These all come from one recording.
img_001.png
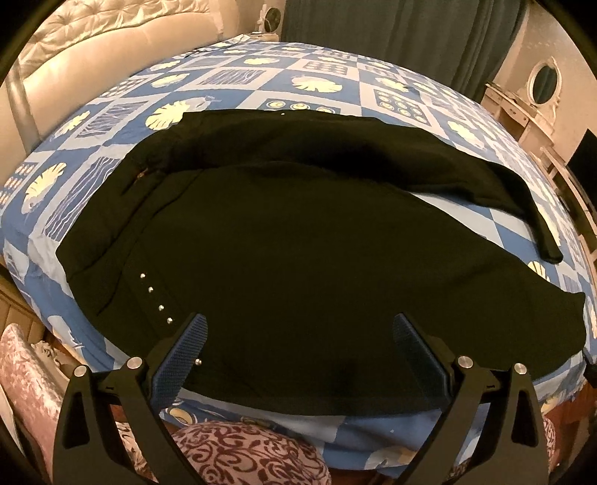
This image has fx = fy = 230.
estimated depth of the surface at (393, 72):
31.5 in
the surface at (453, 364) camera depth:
2.5 in
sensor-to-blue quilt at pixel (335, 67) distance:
24.9 in
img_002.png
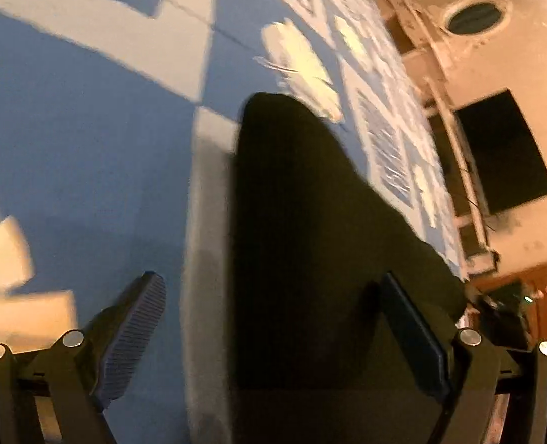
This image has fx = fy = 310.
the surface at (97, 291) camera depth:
3.8 in
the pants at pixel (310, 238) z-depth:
5.1 in
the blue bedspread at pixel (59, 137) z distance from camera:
3.7 in
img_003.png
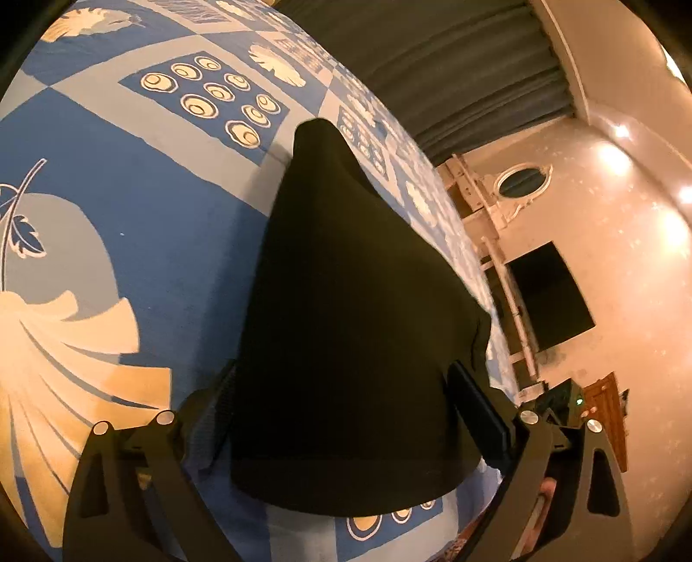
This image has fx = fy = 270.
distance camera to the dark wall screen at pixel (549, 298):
63.0 in
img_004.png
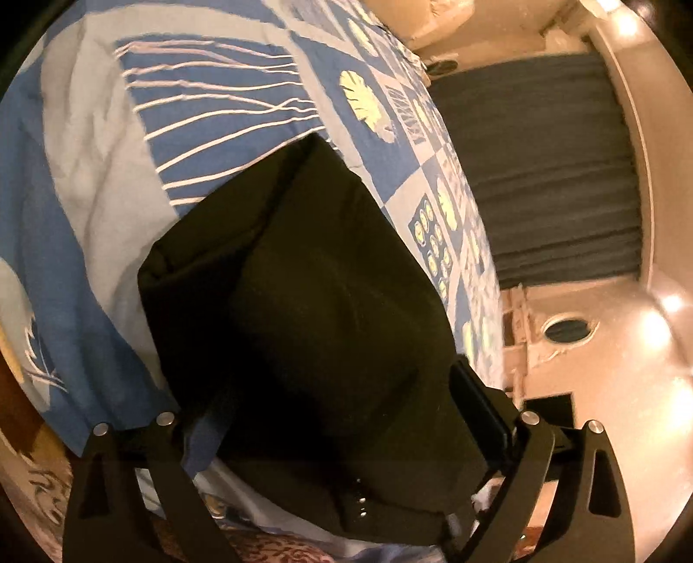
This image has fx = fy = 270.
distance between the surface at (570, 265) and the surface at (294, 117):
149.5 in
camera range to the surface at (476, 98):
79.9 in
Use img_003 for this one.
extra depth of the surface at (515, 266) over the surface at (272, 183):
69.7 in
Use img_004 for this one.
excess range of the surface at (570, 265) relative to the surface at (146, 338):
97.9 in
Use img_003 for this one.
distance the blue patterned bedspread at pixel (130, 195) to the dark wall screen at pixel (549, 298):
88.1 in
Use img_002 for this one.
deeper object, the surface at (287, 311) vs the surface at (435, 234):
the surface at (435, 234)
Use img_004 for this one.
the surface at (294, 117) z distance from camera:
6.3 in
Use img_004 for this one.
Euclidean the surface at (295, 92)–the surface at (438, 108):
116.6 in
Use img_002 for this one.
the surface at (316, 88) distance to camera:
11.8 in
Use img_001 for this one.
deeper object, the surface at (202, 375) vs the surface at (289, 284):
the surface at (289, 284)
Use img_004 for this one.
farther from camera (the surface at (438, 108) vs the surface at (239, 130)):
the surface at (438, 108)
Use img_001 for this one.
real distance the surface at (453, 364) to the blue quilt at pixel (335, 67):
36.1 in
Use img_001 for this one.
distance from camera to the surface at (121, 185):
7.9 in
